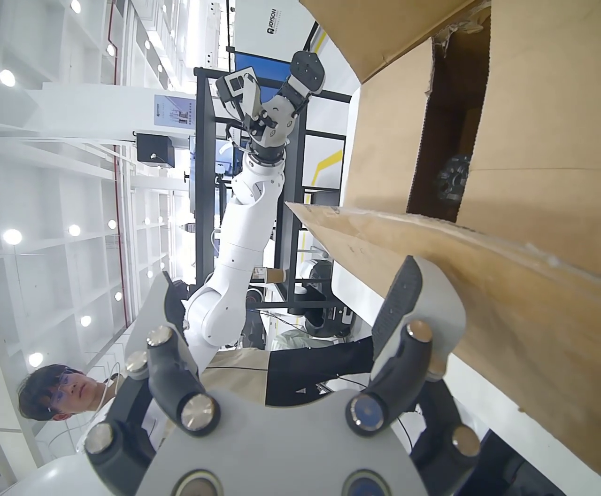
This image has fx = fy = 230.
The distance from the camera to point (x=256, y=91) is 27.1 cm.
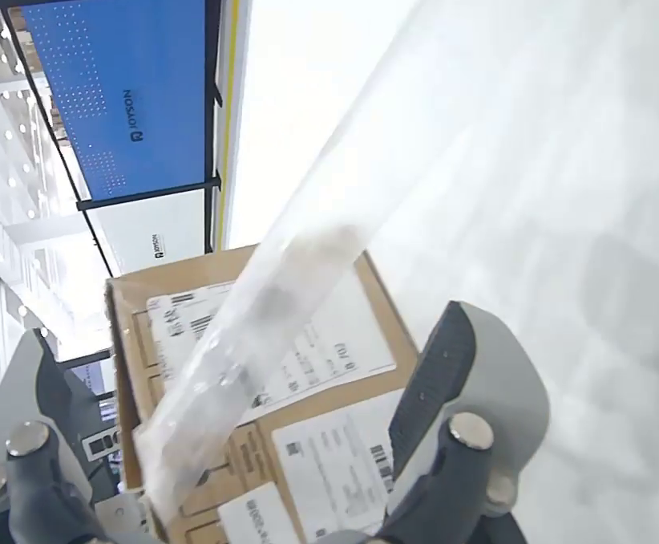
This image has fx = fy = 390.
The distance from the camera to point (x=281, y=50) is 28.6 cm.
